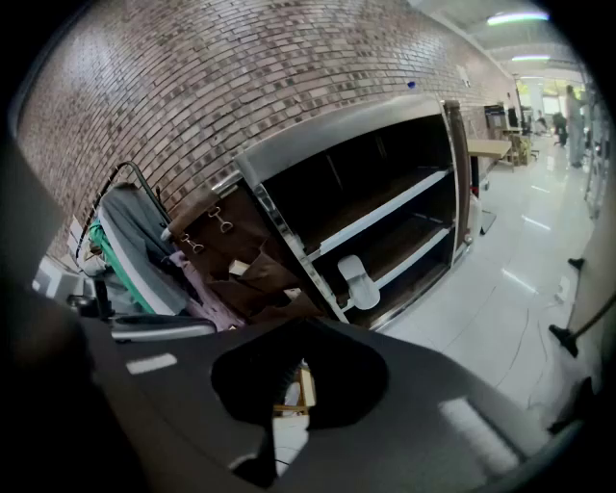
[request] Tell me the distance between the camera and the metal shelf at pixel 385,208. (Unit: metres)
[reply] approximately 0.438 meters
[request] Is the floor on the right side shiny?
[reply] Yes, it reflects the ceiling lights.
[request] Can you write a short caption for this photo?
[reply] A gripper's view of a dark shelving unit against a brick-patterned wall in a large, bright room.
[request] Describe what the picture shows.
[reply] A wide-angle view over a dark gripper shows a mostly empty shelving unit with a pale object on a lower shelf, a brown fabric organizer with pockets and hanging cloth to its left, a brick-patterned wall behind, and a glossy white floor stretching away on the right.
